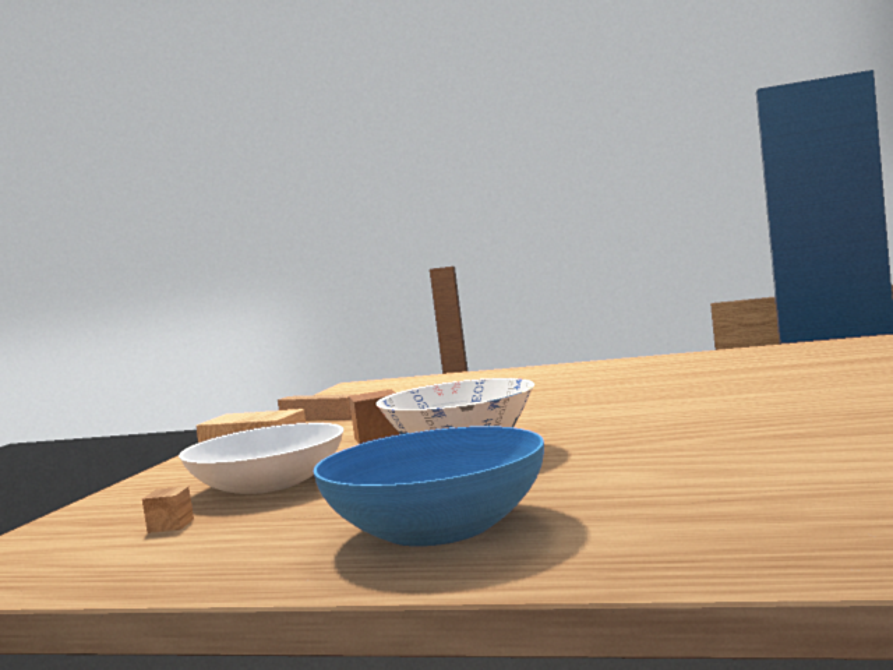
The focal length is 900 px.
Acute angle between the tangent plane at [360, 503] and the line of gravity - 18°
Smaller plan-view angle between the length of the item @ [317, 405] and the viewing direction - 58°
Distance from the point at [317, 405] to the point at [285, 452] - 38.1 centimetres
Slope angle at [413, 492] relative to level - 83°
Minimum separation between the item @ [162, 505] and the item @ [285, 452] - 3.0 centimetres
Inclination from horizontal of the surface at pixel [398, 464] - 61°
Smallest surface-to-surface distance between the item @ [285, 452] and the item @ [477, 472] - 10.0 centimetres
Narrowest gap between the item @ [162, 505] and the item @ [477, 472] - 14.2 centimetres
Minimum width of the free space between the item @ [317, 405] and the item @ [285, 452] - 21.8 centimetres
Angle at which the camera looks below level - 5°
